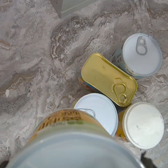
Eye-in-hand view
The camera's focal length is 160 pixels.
Not the length, the width: how wide is the white-topped tin located at (143, 125)?

70 millimetres.

The white-topped tin located at (143, 125) is how far from the camera?

249 millimetres.

